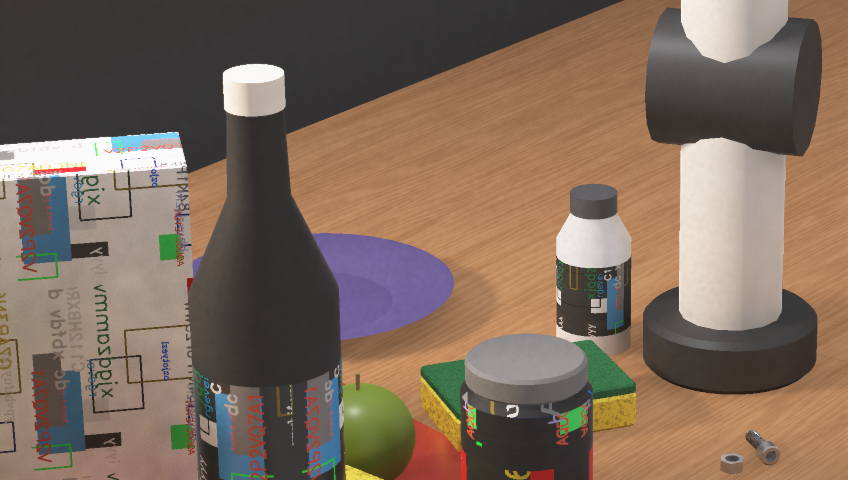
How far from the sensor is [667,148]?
2.15 metres

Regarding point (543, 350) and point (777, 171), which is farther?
point (777, 171)

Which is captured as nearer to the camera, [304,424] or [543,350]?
[304,424]

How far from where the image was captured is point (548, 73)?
2.33m

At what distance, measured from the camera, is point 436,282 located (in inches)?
73.39

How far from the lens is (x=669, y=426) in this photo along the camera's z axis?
5.523 feet

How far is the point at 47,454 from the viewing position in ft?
5.05

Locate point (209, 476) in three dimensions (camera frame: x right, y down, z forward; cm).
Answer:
(-10.9, 12.0, 141.8)

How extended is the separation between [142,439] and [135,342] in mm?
59

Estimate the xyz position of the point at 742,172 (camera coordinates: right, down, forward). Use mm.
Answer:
(193, -41, 1691)

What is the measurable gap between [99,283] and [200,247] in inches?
18.42

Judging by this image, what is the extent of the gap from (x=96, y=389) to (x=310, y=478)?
0.578 ft

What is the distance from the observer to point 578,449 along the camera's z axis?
1512 mm

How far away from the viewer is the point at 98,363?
5.002ft

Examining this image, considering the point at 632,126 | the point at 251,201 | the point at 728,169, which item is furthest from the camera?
the point at 632,126

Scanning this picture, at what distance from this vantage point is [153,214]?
149.9cm

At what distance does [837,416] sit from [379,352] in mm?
300
